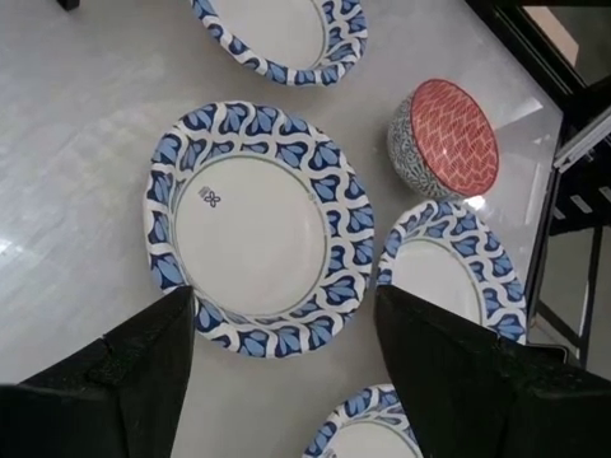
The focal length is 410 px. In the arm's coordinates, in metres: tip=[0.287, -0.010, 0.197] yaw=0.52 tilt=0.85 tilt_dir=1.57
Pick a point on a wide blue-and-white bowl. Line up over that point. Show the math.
Wide blue-and-white bowl: pixel (341, 23)
Spot straight below the gripper: (120, 354)
Gap right in the image ≈ 0.165 m
Gap up in the image ≈ 0.311 m
Image right, in the arm's axes = (cos(yaw), sin(yaw)) = (cos(0.52), sin(0.52)) = (0.868, 0.497)
Image up, in the arm's axes = (-sin(yaw), cos(yaw)) = (-0.497, 0.868)
Move = gap right × image right + gap up × image up = 0.165 × (0.868, 0.497) + 0.311 × (-0.497, 0.868) = (-0.011, 0.352) m
Target = tip + move = (0.287, -0.010) + (-0.011, 0.352) = (0.276, 0.342) m
Distance to move = √((-0.011)² + 0.352²) = 0.352 m
Lined up already (within 0.02 m)? 0.352 ≥ 0.02, so no
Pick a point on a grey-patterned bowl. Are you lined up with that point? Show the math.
Grey-patterned bowl: pixel (443, 153)
Spot straight below the gripper: (120, 354)
Gap right in the image ≈ 0.256 m
Gap up in the image ≈ 0.181 m
Image right, in the arm's axes = (cos(yaw), sin(yaw)) = (cos(0.52), sin(0.52)) = (0.868, 0.497)
Image up, in the arm's axes = (-sin(yaw), cos(yaw)) = (-0.497, 0.868)
Move = gap right × image right + gap up × image up = 0.256 × (0.868, 0.497) + 0.181 × (-0.497, 0.868) = (0.132, 0.284) m
Target = tip + move = (0.287, -0.010) + (0.132, 0.284) = (0.419, 0.274) m
Distance to move = √(0.132² + 0.284²) = 0.313 m
Lined up (within 0.02 m)? 0.313 ≥ 0.02, so no
